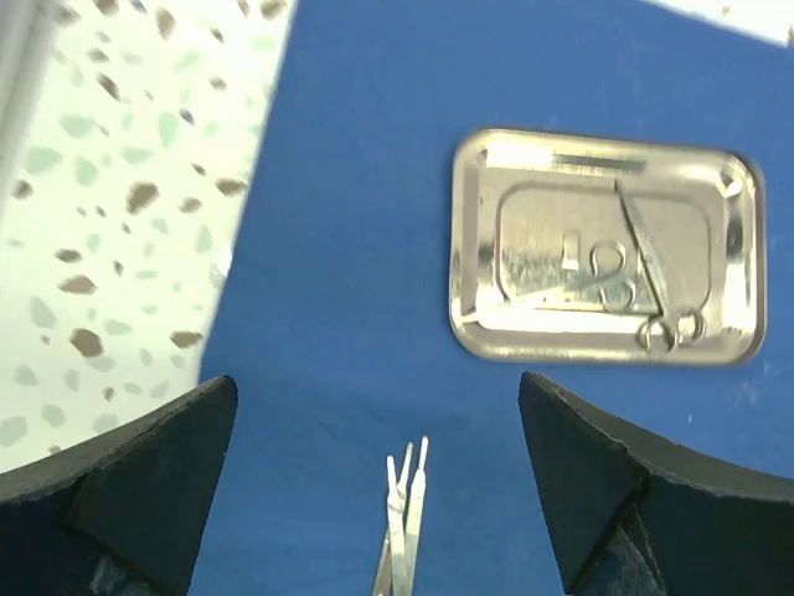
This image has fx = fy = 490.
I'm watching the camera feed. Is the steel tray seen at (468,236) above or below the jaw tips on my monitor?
The steel tray seen at (468,236) appears above the jaw tips in the shot.

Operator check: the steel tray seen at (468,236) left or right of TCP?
Looks like right.

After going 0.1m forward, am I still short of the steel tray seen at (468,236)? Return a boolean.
true

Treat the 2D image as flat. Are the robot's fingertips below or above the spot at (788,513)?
In the 2D image, the robot's fingertips are above the spot at (788,513).

